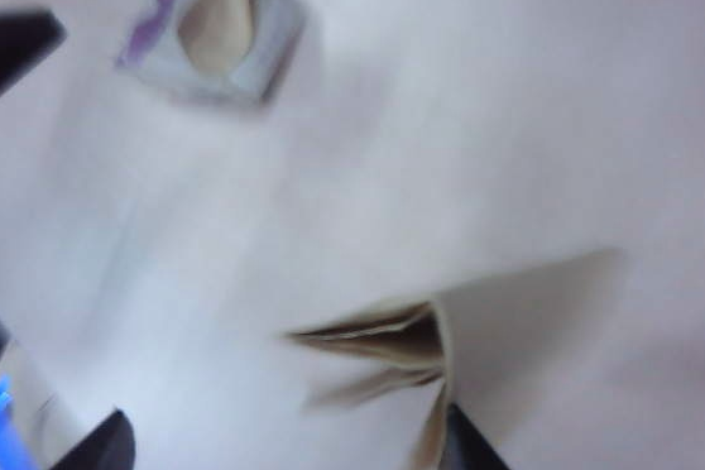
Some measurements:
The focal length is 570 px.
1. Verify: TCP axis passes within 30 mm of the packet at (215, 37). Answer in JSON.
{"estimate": false}
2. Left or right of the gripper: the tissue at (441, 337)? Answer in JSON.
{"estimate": "right"}
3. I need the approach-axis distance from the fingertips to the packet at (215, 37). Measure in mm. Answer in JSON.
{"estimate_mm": 179}
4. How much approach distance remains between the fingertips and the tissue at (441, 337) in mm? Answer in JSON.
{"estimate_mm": 74}
